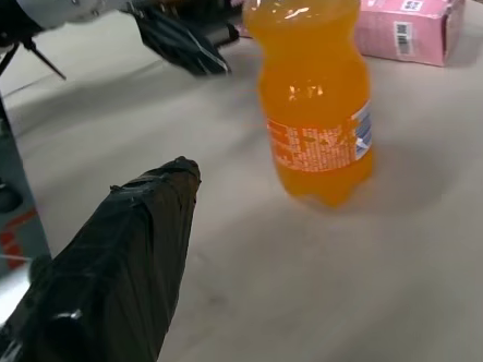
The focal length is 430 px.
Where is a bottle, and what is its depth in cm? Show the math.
Pixel: (311, 97)
Endpoints: (262, 60), (357, 49)
Span in pixels = √((357 − 262)² + (60 − 49)²) = 96 px
Actual span ≈ 4.8 cm
Depth = focal length × actual span / span in pixels = 430 × 4.8 / 96 = 21.5 cm
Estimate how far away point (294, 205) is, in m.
0.25
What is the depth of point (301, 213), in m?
0.24
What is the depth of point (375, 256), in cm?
21.4
